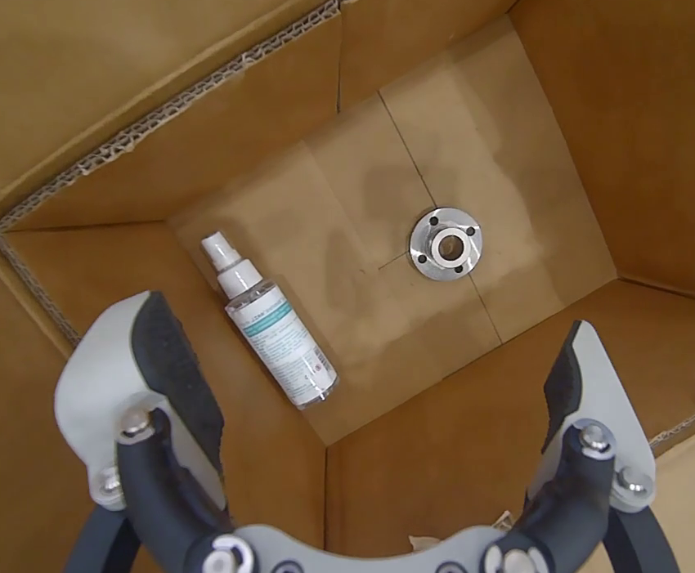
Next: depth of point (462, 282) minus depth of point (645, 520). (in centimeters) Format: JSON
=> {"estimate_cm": 23.9}
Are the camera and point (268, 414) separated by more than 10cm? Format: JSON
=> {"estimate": true}
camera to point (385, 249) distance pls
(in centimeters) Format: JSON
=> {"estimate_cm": 30.3}
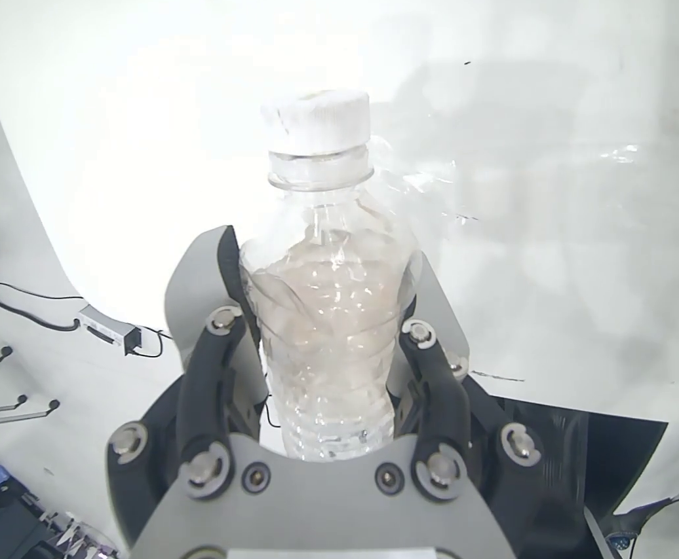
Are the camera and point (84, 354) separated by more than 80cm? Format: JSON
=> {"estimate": true}
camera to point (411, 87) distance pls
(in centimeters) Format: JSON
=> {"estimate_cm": 13.3}
